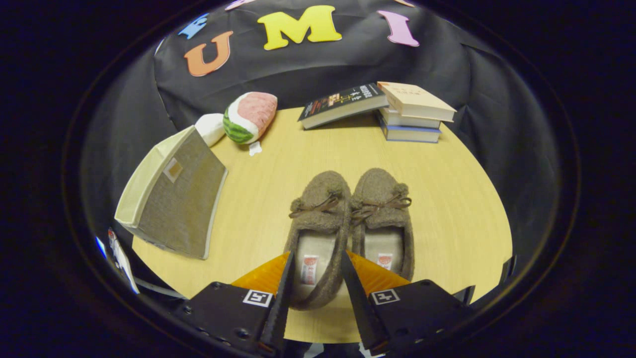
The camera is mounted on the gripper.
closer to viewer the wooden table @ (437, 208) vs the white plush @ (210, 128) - the wooden table
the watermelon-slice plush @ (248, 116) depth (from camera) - 386 mm
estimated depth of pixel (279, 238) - 234 mm
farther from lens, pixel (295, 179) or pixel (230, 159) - pixel (230, 159)
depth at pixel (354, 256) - 126 mm
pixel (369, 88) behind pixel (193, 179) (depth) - 157 mm
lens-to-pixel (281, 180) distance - 330 mm
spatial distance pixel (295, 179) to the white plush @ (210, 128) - 424 mm
